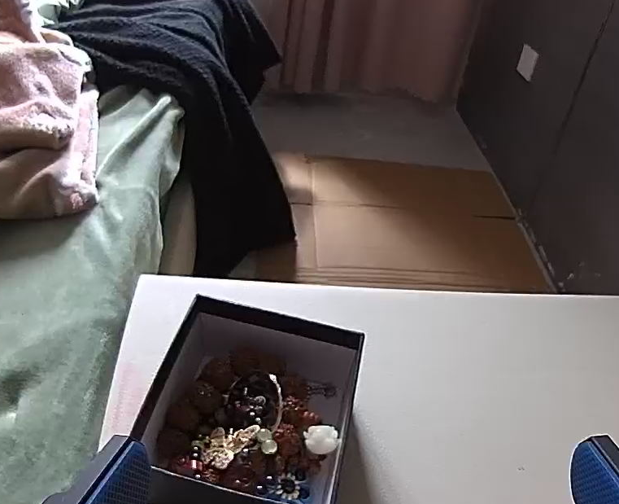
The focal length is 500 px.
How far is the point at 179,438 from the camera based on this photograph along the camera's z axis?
0.836 ft

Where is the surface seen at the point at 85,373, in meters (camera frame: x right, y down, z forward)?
(-0.155, 0.079, 0.311)

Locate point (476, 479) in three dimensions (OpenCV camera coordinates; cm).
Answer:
(10.1, 14.0, 27.4)

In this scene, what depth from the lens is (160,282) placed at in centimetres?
37.3

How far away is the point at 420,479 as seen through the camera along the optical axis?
0.894ft

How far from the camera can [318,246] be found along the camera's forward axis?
1098 millimetres

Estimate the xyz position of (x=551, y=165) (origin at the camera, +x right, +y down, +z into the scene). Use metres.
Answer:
(0.584, -0.221, 1.112)

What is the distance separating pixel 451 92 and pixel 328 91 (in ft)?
1.467

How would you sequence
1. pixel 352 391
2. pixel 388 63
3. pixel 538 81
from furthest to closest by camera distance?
pixel 388 63
pixel 538 81
pixel 352 391

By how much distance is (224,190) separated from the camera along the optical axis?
829 millimetres

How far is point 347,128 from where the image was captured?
1527mm

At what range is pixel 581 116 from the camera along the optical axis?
979mm

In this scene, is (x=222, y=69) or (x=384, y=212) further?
(x=384, y=212)

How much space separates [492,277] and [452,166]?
0.473 metres

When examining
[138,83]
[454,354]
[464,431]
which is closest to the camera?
[464,431]

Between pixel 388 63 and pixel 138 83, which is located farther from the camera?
pixel 388 63

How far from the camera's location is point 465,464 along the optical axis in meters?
0.281

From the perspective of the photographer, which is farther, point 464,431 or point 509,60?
point 509,60

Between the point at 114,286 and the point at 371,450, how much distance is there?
0.768 feet

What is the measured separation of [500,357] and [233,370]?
0.648 ft

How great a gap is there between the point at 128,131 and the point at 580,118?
939 mm

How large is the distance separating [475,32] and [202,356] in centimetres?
159.9

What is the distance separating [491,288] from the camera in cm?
104.4
